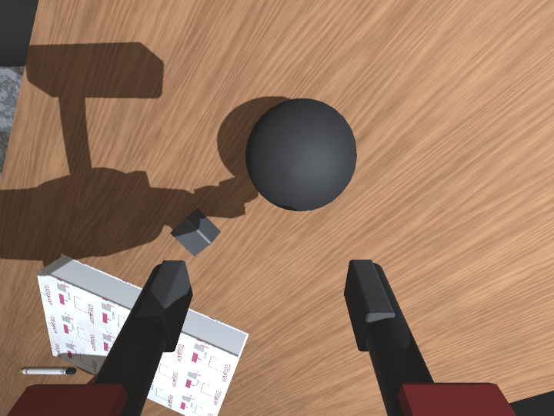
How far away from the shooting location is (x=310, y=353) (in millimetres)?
297

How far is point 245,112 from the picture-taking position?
200mm

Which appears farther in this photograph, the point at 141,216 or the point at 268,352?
the point at 268,352

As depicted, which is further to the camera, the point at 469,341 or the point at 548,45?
the point at 469,341

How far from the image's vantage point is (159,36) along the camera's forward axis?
0.19m

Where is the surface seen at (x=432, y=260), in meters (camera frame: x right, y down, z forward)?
(0.120, 0.041, 0.217)

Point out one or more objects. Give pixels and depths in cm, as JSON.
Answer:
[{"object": "ball", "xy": [301, 154], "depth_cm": 13.8}, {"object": "block", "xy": [195, 232], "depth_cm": 23.2}, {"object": "pen", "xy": [49, 370], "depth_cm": 45.5}, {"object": "book", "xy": [98, 317], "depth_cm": 30.9}]

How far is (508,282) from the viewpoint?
21.0 cm

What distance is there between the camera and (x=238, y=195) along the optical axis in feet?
0.76

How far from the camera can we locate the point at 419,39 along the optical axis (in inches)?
6.25

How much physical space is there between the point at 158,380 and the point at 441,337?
0.32m

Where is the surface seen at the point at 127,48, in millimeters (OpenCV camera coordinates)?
(-107, -114, 201)

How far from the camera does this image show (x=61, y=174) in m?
0.27

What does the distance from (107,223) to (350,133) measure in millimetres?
256

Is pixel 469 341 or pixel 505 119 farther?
pixel 469 341

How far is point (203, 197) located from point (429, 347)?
0.805ft

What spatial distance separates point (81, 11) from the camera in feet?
0.65

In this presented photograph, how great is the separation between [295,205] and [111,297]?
253 mm
